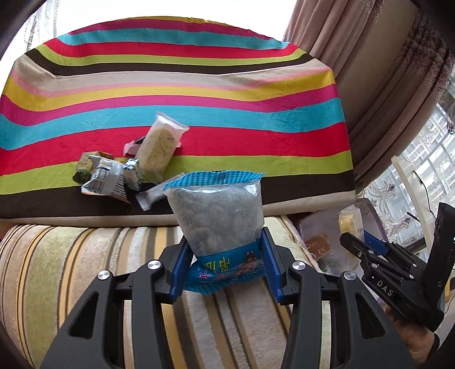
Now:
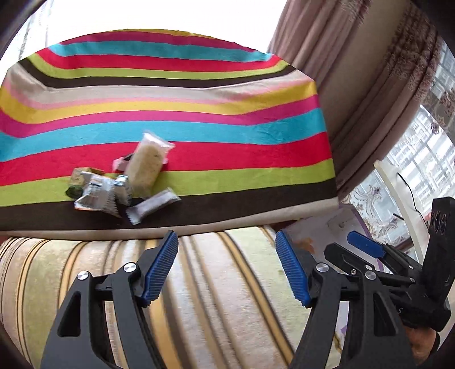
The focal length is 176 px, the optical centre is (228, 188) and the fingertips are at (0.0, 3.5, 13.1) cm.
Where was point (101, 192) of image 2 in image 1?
[110, 176]
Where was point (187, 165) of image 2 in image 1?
[202, 149]
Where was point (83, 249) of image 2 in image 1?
[88, 236]
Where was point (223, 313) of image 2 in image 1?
[237, 312]
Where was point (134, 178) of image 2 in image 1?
[146, 162]
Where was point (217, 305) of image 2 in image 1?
[230, 303]
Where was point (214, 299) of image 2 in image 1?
[228, 297]
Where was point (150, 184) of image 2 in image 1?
[162, 168]
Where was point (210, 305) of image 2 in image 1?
[223, 303]
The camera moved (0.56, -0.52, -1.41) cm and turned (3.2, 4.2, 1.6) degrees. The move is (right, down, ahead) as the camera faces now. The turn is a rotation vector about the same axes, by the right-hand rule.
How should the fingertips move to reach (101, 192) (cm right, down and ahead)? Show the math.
Match in image 1: (110, 176)
Lens distortion: too large to triangulate
Estimated depth ≈ 16.2 cm
Right of the camera ≈ -14.4 cm
Down from the camera ≈ 0.4 cm
Offset = (right, down, depth) - fingertips = (-14.4, 0.4, 16.2) - (0.0, 3.5, 13.1) = (-14.4, -3.1, 3.1) cm
Is that point where the fingertips would close? no
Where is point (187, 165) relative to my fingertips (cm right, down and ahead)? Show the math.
Match in image 1: (202, 149)
Lens distortion: small
With the camera's turn undone = (202, 149) rotated by (-3.2, -4.2, -1.6) degrees = (188, 160)
Parallax in y = 160 - 165 = -5 px, too small to triangulate
Estimated depth ≈ 26.9 cm
Right of the camera ≈ -6.5 cm
Down from the camera ≈ -3.8 cm
Offset = (right, down, depth) - fingertips = (-6.5, -3.8, 26.9) - (0.0, 3.5, 13.1) = (-6.5, -7.3, 13.8) cm
Is that point where the fingertips would close? no
